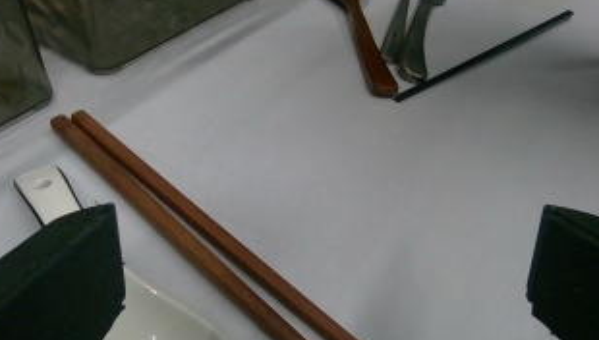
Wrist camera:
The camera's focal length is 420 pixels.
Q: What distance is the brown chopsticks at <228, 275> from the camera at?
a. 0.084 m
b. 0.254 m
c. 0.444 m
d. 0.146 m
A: d. 0.146 m
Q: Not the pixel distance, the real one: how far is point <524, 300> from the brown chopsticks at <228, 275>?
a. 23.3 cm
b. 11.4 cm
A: b. 11.4 cm
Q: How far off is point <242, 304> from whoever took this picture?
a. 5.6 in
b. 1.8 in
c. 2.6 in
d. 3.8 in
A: a. 5.6 in
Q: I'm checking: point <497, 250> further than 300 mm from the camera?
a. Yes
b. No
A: b. No
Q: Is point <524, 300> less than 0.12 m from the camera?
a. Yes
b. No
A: b. No
